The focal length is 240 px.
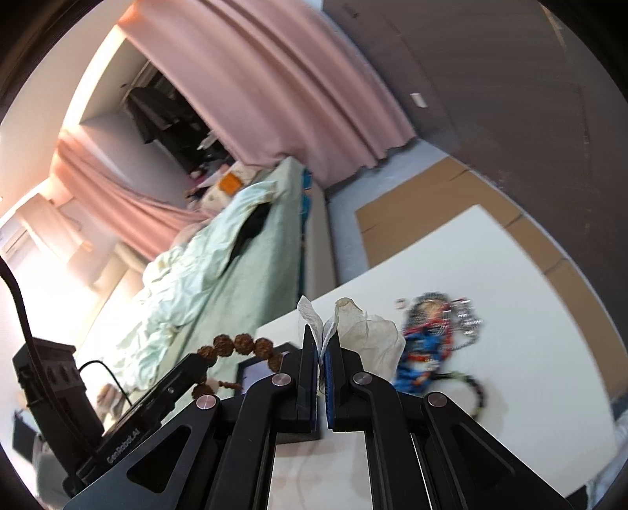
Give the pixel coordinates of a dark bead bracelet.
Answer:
(475, 392)

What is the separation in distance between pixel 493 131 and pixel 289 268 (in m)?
0.835

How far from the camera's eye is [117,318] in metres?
1.642

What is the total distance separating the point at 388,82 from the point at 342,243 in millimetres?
1117

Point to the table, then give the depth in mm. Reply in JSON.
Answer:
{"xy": [491, 255], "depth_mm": 232}

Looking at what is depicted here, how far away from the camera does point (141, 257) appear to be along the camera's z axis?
2068mm

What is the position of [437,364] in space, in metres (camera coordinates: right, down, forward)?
(0.116, 0.091, 0.202)

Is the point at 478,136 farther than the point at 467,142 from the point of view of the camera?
No

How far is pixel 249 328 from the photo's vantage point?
0.494 metres

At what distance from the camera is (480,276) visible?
0.230 m

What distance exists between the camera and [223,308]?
0.645 m

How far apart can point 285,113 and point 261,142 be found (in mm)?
254

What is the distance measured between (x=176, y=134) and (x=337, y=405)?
248.7cm

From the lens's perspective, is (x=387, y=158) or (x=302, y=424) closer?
(x=302, y=424)

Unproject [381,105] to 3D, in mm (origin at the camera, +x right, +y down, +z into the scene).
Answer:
(408, -1060, 1255)

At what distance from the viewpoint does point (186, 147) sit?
1.806 metres

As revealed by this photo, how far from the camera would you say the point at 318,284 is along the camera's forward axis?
2.701 feet

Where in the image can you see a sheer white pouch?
(365,334)

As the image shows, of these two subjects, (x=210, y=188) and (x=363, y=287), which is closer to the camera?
(x=363, y=287)

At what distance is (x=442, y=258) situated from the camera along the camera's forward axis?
283mm
